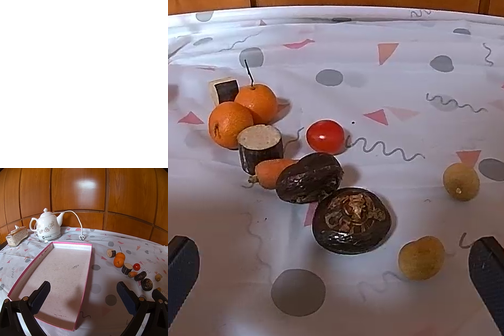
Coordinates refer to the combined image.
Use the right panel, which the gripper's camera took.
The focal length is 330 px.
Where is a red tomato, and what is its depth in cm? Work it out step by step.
Pixel: (325, 136)
Edges: (305, 133), (346, 139)
Size in pixels = √((346 - 305)² + (139 - 133)²) = 41 px
Physical size ≈ 3.4 cm
Depth = focal length × physical size / size in pixels = 330 × 3.4 / 41 = 27.4 cm
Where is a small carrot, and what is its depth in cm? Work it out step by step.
Pixel: (272, 171)
Edges: (259, 184), (280, 158)
Size in pixels = √((280 - 259)² + (184 - 158)²) = 33 px
Physical size ≈ 2.4 cm
Depth = focal length × physical size / size in pixels = 330 × 2.4 / 33 = 24.0 cm
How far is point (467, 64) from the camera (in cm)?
38.2
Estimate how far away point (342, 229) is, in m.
0.19
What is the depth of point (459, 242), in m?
0.20
